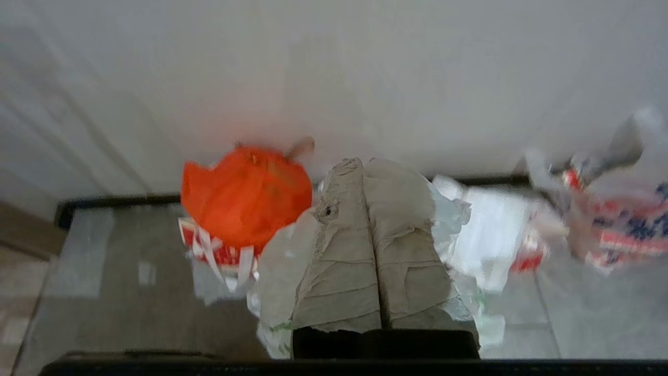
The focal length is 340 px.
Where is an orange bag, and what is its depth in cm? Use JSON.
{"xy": [244, 196], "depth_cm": 60.3}
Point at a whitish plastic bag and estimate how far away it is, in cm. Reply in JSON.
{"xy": [611, 197], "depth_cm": 69.4}
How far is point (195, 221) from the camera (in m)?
0.619
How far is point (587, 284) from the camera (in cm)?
79.5
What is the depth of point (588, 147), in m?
0.778
